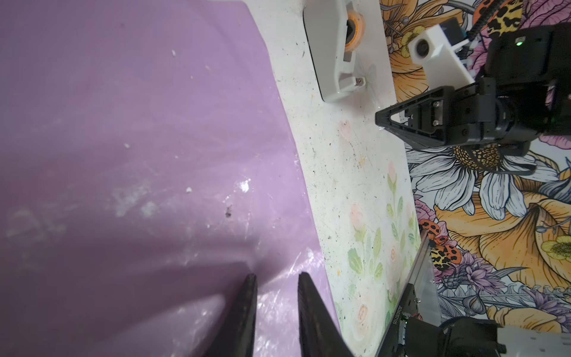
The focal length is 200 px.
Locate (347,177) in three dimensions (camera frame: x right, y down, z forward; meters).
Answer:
(0.106, 0.008, 0.309)

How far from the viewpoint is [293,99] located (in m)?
0.238

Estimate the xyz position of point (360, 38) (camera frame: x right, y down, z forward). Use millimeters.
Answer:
(102, -155, 249)

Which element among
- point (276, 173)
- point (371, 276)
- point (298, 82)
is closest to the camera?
point (276, 173)

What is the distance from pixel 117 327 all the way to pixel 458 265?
2.591ft

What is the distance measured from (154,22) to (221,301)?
0.340ft

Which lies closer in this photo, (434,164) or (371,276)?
(371,276)

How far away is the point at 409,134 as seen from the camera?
248 millimetres

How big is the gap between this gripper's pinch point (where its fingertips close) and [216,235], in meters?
0.038

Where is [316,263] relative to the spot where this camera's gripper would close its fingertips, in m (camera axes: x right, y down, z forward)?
(0.024, 0.001, 0.028)

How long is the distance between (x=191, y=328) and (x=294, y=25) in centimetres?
29.2

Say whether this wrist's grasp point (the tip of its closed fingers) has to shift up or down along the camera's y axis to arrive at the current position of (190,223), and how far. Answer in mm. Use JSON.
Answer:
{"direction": "up", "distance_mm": 32}

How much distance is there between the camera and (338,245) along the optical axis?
0.279m

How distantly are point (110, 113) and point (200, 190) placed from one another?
3.6 cm

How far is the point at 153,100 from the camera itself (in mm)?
69

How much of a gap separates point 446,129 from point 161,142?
0.294 metres

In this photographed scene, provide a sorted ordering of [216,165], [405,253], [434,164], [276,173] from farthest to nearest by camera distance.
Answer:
[434,164] > [405,253] > [276,173] > [216,165]

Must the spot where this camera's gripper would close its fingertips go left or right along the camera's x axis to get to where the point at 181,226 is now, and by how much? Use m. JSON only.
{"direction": "left", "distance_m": 0.035}

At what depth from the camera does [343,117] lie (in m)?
0.316

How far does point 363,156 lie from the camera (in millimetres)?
353

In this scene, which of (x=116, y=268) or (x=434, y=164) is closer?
(x=116, y=268)

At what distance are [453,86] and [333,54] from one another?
0.498 feet

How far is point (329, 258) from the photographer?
26.2cm

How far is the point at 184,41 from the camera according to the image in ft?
0.254

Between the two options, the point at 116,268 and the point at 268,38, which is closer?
the point at 116,268

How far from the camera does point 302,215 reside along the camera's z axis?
0.118 metres

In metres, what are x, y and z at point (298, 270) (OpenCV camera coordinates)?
(0.011, 0.052, 0.113)
